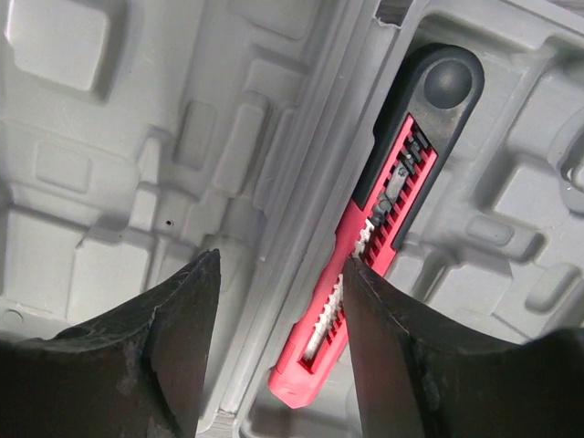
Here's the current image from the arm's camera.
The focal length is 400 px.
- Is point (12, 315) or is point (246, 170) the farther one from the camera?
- Point (12, 315) is deeper.
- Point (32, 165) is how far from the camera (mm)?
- 151 millimeters.
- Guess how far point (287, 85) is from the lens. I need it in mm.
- 135 millimeters, roughly.
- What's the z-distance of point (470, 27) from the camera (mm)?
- Approximately 123 millimeters.
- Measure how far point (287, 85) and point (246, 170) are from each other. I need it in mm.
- Best guess: 33 millimeters.
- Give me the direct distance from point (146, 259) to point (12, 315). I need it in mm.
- approx 82 millimeters
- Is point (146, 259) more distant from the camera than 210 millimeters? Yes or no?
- No.
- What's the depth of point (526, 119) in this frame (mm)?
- Somewhere near 143 millimeters.
